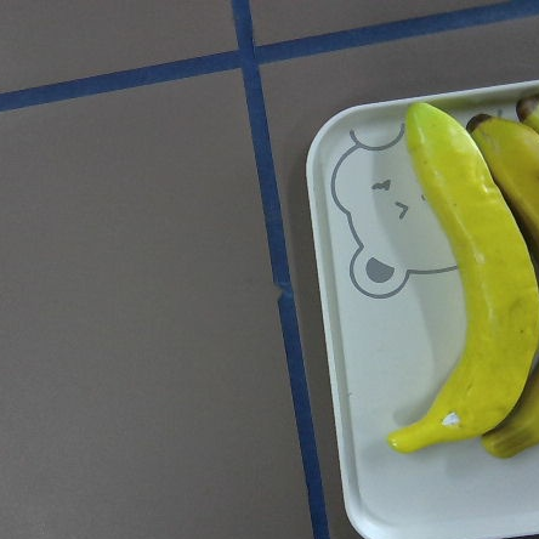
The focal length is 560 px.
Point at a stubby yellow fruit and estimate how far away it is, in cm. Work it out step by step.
Pixel: (484, 385)
Edge pixels: (461, 438), (477, 149)
Apparent size = √((477 − 461)² + (438 − 149)²) = 289 px
True size ≈ 16.1 cm
Distance = focal length × true size / apparent size = 560 × 16.1 / 289 = 31.2 cm
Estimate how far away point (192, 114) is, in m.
0.329
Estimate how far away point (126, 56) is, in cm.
32.6
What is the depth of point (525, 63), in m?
0.320
